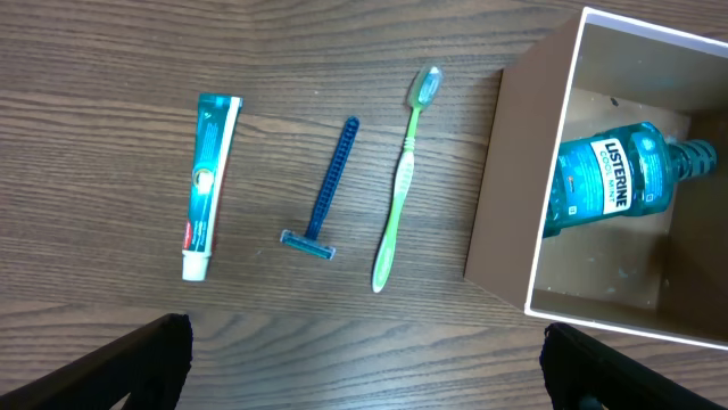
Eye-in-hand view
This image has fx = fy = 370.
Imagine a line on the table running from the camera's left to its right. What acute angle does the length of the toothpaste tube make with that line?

87 deg

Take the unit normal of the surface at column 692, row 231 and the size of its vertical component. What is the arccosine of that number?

90 deg

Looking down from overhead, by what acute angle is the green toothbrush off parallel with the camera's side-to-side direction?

76 deg

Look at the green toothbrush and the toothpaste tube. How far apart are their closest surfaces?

12.6 centimetres

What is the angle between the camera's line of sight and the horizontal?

85 deg

